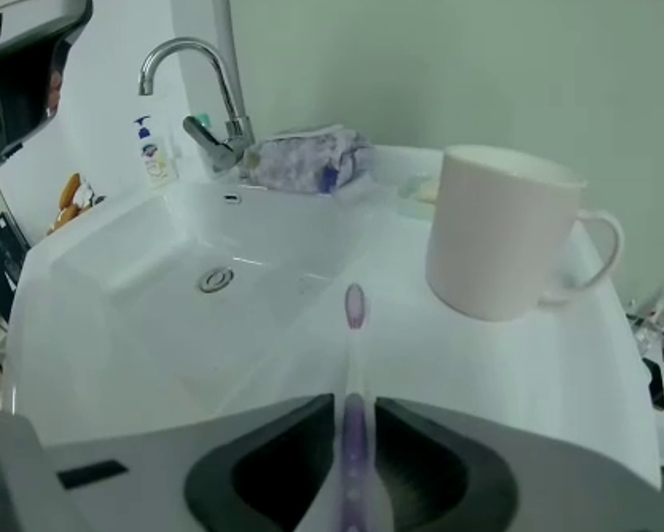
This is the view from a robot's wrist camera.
What's the depth of point [435, 80] in this frame, in centimeters? Reply in plain English.
Answer:
I'd estimate 38.2 centimetres.
What's the depth of point [182, 355] in this frame, in centimeters? Reply in plain English.
Answer:
Point [182, 355] sits about 32.3 centimetres away.
What is the distance between the camera and point [411, 198], in centimeters? Reply in plain English.
Answer:
That's 25.9 centimetres.
